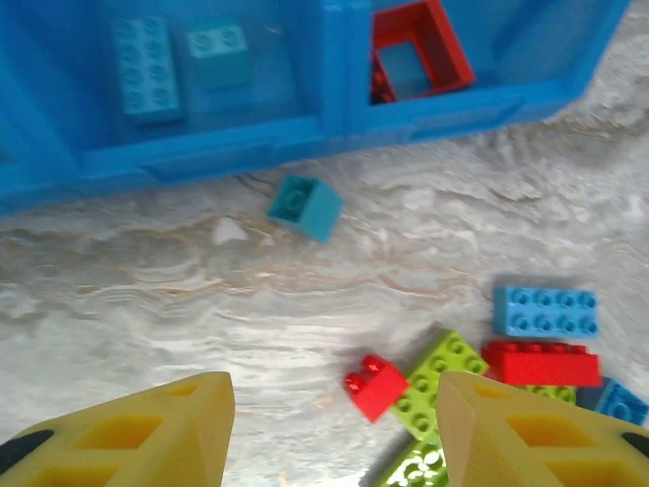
the small teal-blue brick separation from fingertips: 0.16 m.
